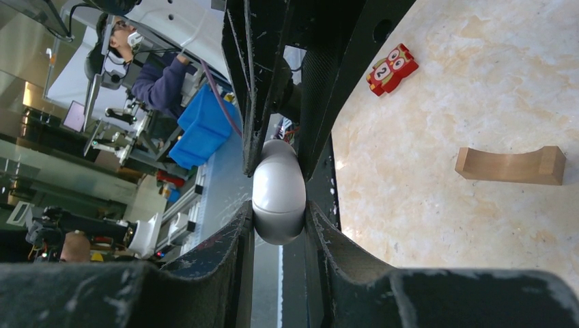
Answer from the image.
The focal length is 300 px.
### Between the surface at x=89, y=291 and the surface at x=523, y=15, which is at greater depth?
The surface at x=523, y=15

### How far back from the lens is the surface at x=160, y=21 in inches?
Around 15.2 inches

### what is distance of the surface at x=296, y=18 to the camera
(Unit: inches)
Around 5.7 inches

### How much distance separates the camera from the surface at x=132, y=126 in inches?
Around 112.5 inches

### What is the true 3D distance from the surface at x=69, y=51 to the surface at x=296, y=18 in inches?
Around 156.9 inches

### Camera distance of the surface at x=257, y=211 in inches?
Around 4.9 inches

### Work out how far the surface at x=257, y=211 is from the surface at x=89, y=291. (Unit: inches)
Around 3.7 inches

